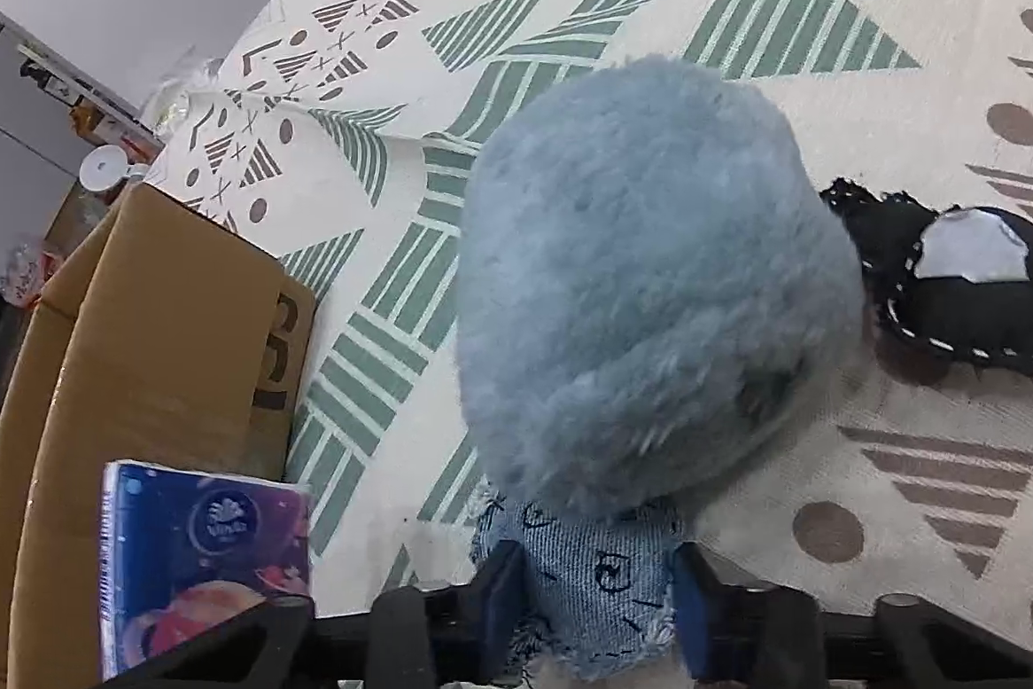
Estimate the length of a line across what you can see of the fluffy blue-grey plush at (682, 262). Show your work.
Real size ≈ 6.5 cm
Edge pixels: (458, 347), (826, 209)
Size in the image = sqrt((826 - 458)^2 + (347 - 209)^2) = 393 px
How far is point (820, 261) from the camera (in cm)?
9.8
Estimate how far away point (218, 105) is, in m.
0.38
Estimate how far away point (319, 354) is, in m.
0.24
